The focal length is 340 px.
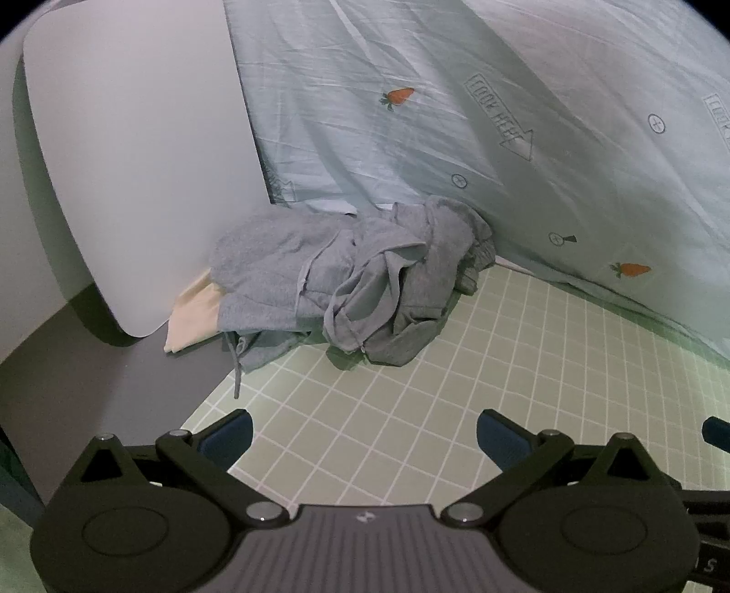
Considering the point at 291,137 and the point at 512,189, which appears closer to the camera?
the point at 512,189

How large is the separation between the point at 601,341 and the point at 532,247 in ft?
0.64

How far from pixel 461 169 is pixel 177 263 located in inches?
19.12

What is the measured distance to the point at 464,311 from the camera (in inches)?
18.71

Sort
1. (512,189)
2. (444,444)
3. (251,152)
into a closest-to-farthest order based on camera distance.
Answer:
(444,444)
(512,189)
(251,152)

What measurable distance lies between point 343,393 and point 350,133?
1.526ft

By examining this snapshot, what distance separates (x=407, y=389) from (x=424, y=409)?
1.29 inches

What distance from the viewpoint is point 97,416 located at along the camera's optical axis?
362mm

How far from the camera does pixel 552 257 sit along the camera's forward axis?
0.50 meters

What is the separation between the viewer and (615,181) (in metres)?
0.35

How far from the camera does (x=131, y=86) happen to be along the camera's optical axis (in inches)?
13.08

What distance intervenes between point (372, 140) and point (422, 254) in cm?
25.7

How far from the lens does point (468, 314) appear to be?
47.1 centimetres

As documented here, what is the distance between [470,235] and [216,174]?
0.45 m

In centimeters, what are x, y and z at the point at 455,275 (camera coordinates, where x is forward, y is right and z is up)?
(48.7, 15.3, 9.0)

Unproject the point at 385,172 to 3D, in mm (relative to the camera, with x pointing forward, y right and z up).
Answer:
(571, 63, 296)

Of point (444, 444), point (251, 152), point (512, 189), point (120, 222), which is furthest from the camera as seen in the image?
point (251, 152)

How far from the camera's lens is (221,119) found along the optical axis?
19.25 inches

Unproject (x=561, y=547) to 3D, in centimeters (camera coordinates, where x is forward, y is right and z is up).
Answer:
(4.5, 3.8, -3.8)

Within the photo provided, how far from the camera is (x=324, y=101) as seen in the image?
0.53 meters

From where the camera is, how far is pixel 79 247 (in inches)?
14.19

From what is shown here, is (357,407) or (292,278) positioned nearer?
(357,407)
